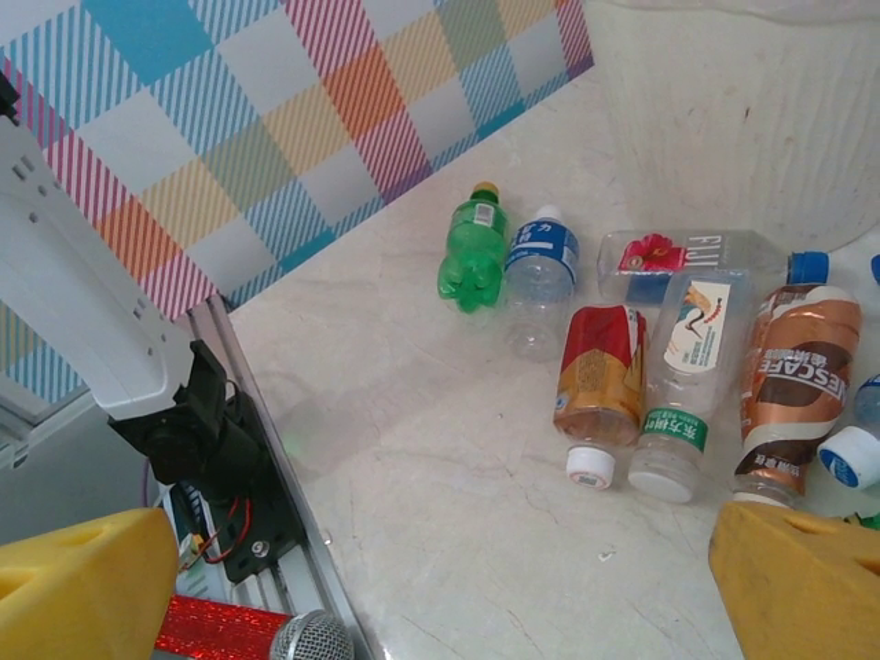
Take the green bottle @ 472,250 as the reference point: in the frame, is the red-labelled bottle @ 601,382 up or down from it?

Down

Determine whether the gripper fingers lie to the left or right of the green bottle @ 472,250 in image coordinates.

Left

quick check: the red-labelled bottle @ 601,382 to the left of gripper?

No

